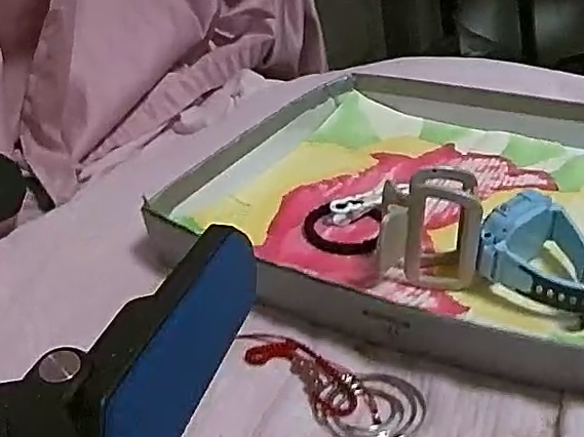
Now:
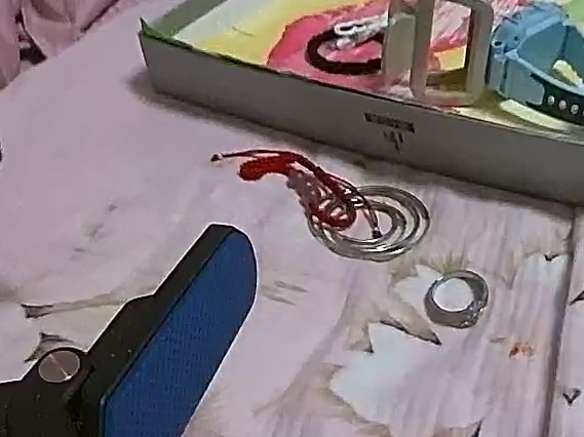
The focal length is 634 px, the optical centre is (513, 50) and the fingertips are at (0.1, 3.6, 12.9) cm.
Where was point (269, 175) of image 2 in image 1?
[273, 361]
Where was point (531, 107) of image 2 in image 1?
[520, 293]
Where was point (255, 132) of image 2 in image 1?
[258, 313]
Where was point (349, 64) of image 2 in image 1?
[345, 244]
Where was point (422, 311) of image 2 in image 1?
out of view
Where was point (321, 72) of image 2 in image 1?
[319, 253]
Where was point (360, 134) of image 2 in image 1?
[358, 323]
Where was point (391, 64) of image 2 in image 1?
[385, 252]
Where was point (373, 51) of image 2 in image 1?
[368, 230]
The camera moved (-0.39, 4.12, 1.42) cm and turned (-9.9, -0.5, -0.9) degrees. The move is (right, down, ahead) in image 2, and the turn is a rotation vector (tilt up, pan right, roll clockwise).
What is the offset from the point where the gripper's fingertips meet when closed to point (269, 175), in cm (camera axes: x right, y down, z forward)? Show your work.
In image 1: (273, 361)
Lens distortion: too large to triangulate
Depth by eye ~ 25.7 cm
Right of the camera ~ -10.6 cm
Down from the camera ~ 5.5 cm
From the fingertips = (right, down, depth) - fingertips = (-10.6, 5.5, 25.7) - (0.1, 3.6, 12.9) = (-10.7, 1.9, 12.8) cm
Between the fingers? no
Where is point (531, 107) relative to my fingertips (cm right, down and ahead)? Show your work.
In image 1: (520, 293)
Lens distortion: too large to triangulate
Depth by eye ~ 30.1 cm
Right of the camera = (x - centre x) * depth / focal length = (531 - 513) * 30.1 / 634 = 0.9 cm
Down from the camera = (y - centre y) * depth / focal length = (107 - 50) * 30.1 / 634 = 2.7 cm
From the fingertips = (right, down, depth) - fingertips = (0.9, 2.7, 30.1) - (0.1, 3.6, 12.9) = (0.8, -0.9, 17.2) cm
Between the fingers? no
